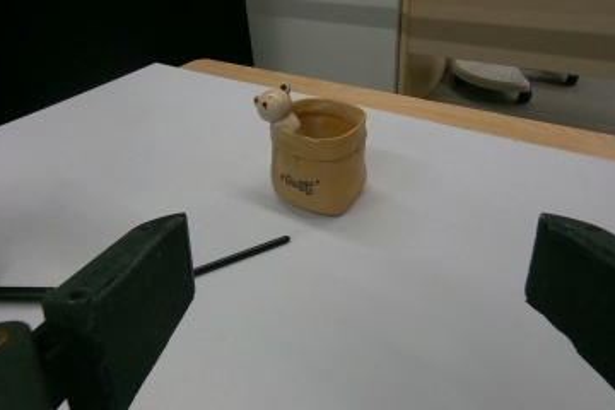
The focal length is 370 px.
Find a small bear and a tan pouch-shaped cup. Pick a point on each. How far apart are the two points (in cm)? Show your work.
Small bear: pixel (272, 103), depth ≈ 27.5 cm
Tan pouch-shaped cup: pixel (316, 154), depth ≈ 27.9 cm
Offset in the image plane ≈ 5.0 cm
Depth offset = 27.9 − 27.5 = 0.4 cm
Straight-line distance = √(offset in the image plane² + depth offset²) = √(5.0² + 0.4²) = 5.0 cm
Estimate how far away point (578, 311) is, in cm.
8.0
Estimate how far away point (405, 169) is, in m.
0.366
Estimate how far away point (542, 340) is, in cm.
22.2
